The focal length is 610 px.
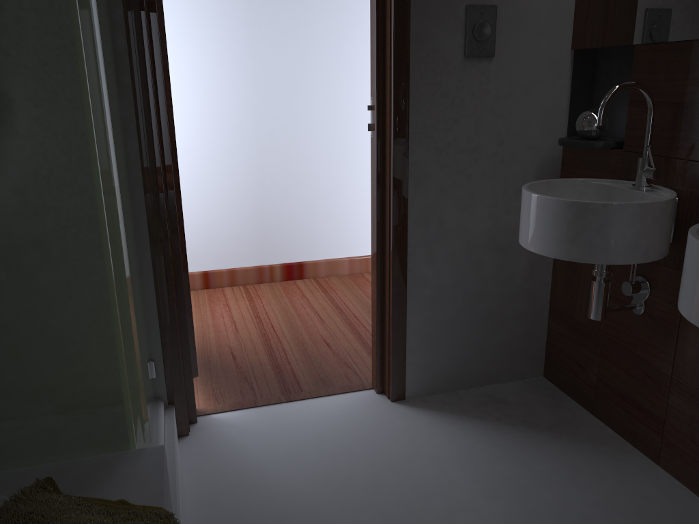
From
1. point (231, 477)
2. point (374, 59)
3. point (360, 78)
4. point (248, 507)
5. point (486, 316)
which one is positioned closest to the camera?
point (248, 507)

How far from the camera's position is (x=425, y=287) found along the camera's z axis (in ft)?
7.29

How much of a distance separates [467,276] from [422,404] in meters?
0.51

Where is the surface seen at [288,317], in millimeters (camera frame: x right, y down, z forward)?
(-318, 289, 3147)

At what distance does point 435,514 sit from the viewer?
171cm

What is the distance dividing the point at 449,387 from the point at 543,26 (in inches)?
53.5

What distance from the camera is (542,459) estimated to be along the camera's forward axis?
6.40 feet

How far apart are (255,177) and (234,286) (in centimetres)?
67

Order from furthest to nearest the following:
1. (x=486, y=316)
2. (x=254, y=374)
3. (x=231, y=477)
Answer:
(x=254, y=374) → (x=486, y=316) → (x=231, y=477)

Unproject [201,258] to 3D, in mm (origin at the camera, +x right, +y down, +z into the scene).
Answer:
(-868, -18, 3557)

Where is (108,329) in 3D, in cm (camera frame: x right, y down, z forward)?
(-47, 13, 119)

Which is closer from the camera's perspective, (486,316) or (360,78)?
(486,316)

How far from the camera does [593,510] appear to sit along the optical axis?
1721mm

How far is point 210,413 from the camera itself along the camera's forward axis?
224cm

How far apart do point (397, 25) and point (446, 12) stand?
0.57ft

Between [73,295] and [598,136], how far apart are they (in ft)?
5.51

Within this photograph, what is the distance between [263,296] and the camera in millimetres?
3461

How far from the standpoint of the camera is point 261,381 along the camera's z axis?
2478 millimetres

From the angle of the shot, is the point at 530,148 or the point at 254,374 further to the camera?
the point at 254,374

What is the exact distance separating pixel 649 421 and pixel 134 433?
156 centimetres

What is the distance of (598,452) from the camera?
1.99 meters

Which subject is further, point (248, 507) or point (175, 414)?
point (175, 414)

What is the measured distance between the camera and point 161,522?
101 cm
